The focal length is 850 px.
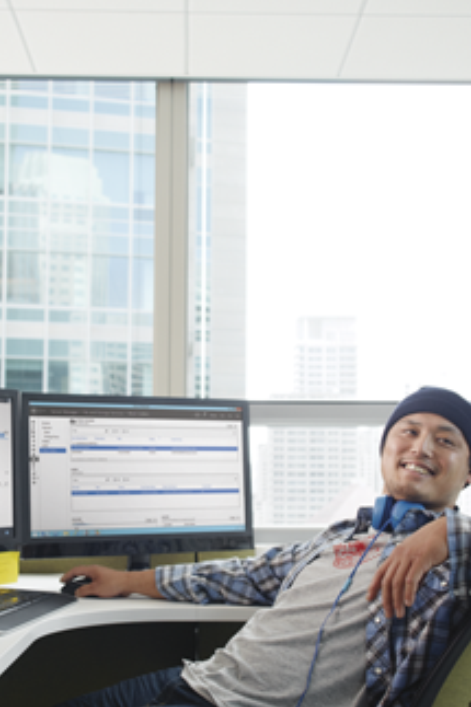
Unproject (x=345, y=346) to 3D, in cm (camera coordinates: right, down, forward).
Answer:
(42, -2, 332)

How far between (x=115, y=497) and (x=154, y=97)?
195 cm

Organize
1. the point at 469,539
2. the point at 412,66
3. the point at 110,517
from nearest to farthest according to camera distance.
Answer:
the point at 469,539 → the point at 110,517 → the point at 412,66

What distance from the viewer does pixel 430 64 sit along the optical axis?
3214mm

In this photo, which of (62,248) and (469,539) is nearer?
(469,539)

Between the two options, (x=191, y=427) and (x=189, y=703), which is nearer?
(x=189, y=703)

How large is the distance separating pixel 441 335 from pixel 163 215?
3.90ft

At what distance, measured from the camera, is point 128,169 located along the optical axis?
3361 millimetres

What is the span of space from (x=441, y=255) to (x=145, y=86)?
4.41 feet

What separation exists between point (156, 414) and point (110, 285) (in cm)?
141

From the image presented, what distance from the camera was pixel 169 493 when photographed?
2.00m

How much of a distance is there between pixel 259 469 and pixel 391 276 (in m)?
0.95

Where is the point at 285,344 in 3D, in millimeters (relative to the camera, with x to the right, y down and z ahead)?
(194, -31, 3312)

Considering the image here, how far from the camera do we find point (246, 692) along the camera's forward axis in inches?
52.7

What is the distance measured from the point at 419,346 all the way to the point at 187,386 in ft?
3.03

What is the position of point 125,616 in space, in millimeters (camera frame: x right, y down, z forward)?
(-212, 508, 1602)

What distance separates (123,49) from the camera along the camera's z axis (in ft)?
10.1

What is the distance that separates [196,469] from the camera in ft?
6.66

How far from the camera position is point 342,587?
1415 millimetres

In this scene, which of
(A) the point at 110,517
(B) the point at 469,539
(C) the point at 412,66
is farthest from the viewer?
(C) the point at 412,66

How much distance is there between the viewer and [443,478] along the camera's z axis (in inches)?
62.2

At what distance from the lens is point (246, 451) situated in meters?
2.08

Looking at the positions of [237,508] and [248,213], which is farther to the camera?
[248,213]
